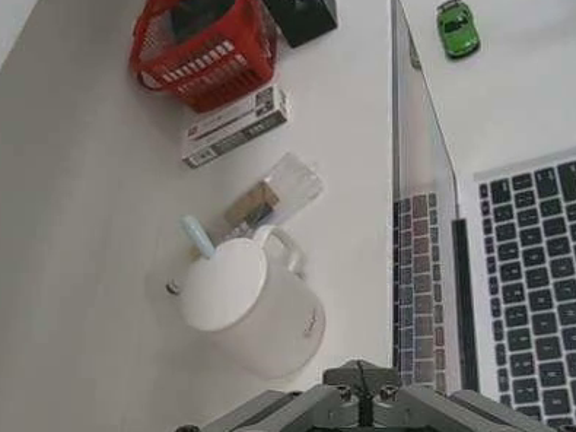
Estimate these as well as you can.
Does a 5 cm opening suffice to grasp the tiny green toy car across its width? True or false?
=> true
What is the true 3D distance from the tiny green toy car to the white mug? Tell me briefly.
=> approx 40.0 cm
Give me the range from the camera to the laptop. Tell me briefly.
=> I'd estimate 39.1 cm.
